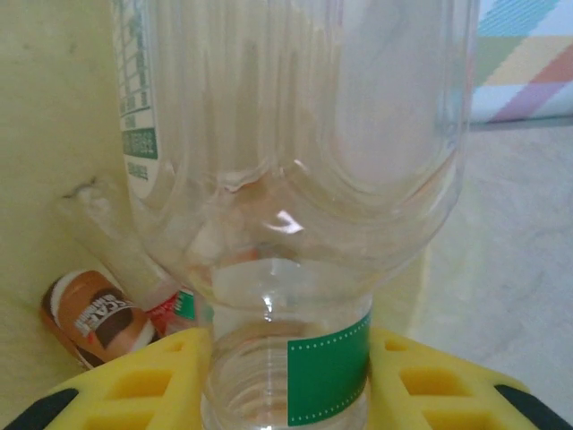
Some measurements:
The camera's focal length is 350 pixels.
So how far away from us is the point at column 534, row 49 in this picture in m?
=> 0.469 metres
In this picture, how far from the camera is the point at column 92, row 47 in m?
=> 0.213 metres
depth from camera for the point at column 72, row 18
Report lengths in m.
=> 0.195 metres
